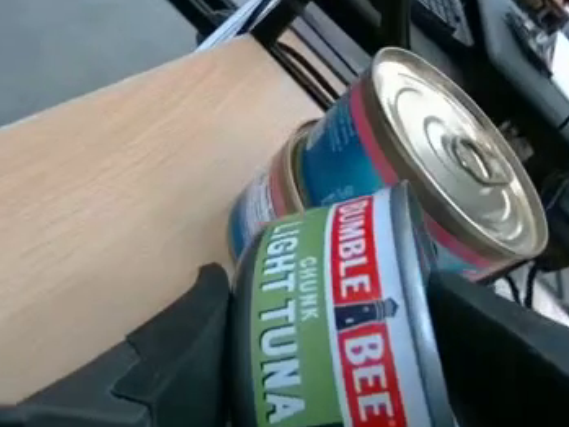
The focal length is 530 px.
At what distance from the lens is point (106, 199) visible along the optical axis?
183mm

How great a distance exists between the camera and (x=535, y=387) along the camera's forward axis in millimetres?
73

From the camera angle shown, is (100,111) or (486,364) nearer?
(486,364)

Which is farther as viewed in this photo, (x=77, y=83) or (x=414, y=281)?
(x=77, y=83)

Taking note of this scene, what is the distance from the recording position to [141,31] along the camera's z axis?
175.2 centimetres

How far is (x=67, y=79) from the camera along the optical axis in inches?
56.57

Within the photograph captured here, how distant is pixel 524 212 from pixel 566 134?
680mm

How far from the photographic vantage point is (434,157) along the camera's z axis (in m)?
0.170

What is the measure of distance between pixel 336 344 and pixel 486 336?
0.96 inches

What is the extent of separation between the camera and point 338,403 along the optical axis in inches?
3.25

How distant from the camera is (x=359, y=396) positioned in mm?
82

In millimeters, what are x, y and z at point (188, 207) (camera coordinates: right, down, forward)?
(-37, -2, 206)

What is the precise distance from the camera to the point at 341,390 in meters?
0.083

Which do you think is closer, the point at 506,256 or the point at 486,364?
the point at 486,364

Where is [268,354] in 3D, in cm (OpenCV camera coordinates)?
(-0.3, 2.3, 8.9)

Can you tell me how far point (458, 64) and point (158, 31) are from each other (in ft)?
4.152
